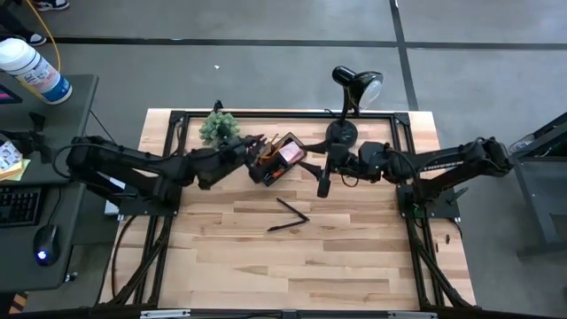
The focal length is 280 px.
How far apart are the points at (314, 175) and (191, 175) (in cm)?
31.3
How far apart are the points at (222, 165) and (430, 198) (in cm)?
64.4
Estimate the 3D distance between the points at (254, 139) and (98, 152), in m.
0.379
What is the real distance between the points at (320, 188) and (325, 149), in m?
0.118
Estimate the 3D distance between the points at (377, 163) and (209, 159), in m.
0.381
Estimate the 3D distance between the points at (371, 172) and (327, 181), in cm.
10.6
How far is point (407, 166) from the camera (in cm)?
68.6
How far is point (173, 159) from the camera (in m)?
0.722
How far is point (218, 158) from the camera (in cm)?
73.9
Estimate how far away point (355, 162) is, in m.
0.699
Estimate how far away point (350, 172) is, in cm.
70.2
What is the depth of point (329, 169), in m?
0.717
